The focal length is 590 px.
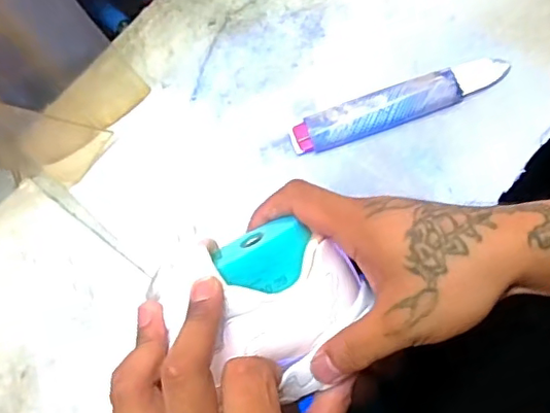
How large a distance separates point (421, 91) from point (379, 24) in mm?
64

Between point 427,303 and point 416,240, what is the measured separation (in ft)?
0.107

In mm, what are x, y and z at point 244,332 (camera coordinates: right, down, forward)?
(-16, 68, 325)

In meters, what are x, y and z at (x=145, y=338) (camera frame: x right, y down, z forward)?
(-0.067, 0.069, 0.324)

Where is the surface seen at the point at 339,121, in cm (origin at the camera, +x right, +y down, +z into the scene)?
(4.6, -6.1, 41.4)

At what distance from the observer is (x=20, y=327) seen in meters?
0.432

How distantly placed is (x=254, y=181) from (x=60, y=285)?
0.152 meters

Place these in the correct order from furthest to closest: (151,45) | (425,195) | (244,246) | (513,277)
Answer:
1. (151,45)
2. (425,195)
3. (244,246)
4. (513,277)

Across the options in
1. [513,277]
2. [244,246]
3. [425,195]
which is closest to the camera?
[513,277]

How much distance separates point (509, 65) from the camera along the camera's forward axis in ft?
1.365

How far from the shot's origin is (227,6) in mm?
452

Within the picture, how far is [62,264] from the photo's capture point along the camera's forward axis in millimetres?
437

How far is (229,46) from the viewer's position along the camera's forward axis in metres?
0.448

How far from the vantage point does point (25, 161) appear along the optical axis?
1.482 ft

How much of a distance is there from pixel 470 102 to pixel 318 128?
0.371ft

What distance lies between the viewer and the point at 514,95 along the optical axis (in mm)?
411

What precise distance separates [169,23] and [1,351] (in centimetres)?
26.2

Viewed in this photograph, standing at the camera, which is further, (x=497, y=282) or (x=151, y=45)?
(x=151, y=45)

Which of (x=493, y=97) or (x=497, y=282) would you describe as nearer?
(x=497, y=282)

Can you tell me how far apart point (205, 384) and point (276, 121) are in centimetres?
20.8

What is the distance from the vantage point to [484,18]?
42.3 cm

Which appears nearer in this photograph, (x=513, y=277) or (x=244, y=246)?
(x=513, y=277)

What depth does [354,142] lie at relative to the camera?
16.76 inches
